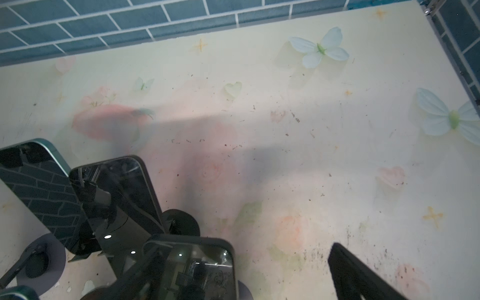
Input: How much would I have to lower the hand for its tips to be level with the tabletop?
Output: 17 cm.
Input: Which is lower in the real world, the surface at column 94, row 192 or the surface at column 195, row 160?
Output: The surface at column 195, row 160.
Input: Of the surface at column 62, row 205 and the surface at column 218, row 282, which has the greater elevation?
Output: The surface at column 218, row 282.
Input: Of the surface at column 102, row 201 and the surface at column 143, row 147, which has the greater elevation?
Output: The surface at column 102, row 201.
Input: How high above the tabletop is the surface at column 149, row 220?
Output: 10 cm.
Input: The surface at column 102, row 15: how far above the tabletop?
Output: 4 cm.
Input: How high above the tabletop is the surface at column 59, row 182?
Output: 11 cm.
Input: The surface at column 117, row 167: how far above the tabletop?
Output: 13 cm.
